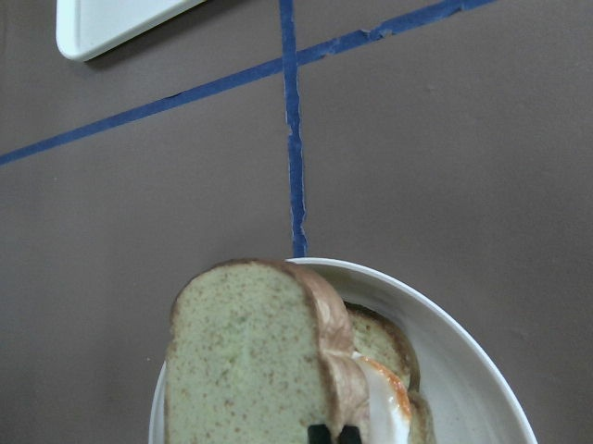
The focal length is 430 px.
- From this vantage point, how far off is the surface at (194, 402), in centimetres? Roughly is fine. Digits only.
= 17
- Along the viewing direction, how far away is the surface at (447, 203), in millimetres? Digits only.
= 212
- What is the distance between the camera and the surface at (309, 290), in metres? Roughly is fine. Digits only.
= 0.15
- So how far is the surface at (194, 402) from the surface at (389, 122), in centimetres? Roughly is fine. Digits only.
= 17
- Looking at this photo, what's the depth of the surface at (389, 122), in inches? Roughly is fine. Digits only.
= 9
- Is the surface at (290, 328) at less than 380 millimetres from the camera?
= yes
